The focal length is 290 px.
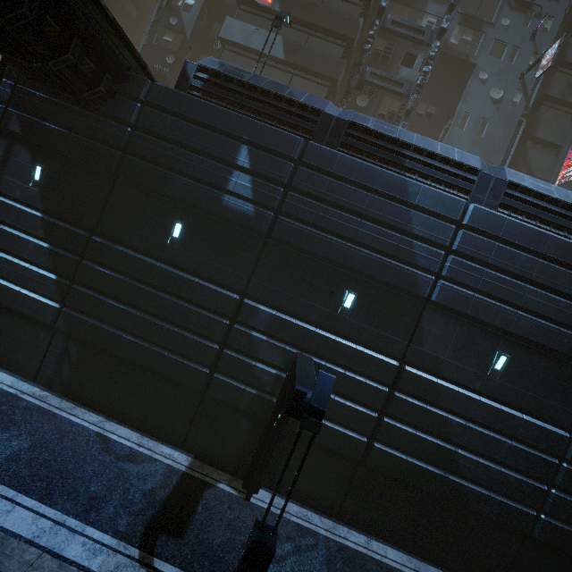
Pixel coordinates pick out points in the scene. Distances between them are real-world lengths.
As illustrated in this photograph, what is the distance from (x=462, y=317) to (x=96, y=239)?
43.4 feet

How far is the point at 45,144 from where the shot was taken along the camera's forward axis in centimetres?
1047

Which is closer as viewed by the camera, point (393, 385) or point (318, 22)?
point (393, 385)

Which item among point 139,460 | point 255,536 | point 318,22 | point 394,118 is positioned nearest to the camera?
point 255,536

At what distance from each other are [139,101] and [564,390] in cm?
1795

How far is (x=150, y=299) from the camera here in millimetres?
10195

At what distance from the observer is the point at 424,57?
73.3 ft

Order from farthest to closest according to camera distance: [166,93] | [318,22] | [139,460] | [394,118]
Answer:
[394,118]
[318,22]
[166,93]
[139,460]

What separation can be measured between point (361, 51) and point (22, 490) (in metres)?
28.1

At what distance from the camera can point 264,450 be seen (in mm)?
9523

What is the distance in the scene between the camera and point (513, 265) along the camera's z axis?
9.59 m

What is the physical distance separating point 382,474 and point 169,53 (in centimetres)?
2955

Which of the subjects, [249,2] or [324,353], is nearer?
[324,353]

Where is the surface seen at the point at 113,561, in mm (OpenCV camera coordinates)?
(-3744, 5969, 6191)

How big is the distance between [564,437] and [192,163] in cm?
1566

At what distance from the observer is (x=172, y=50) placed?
71.2 feet

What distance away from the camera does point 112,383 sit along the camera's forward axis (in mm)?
10461

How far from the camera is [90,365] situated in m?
10.5

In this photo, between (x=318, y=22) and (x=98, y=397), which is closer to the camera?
(x=98, y=397)

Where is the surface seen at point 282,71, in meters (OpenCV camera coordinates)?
(-0.22, -15.09, 20.08)

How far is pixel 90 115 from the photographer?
10375 millimetres

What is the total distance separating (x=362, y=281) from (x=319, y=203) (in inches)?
122

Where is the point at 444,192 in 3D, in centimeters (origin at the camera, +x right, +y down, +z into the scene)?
(543, -319, 978)
